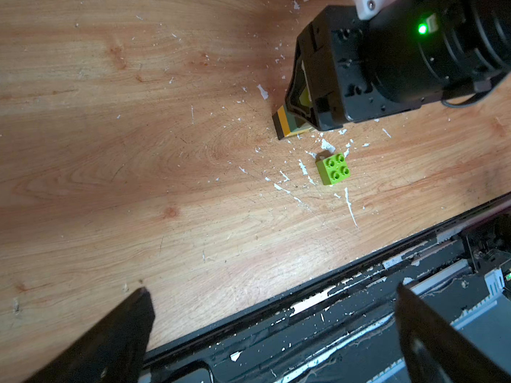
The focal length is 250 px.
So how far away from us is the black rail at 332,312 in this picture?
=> 30.4 cm
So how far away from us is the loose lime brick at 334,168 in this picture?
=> 30.9 cm
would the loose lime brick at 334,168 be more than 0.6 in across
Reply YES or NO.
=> YES
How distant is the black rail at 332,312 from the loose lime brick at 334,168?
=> 16.7 cm
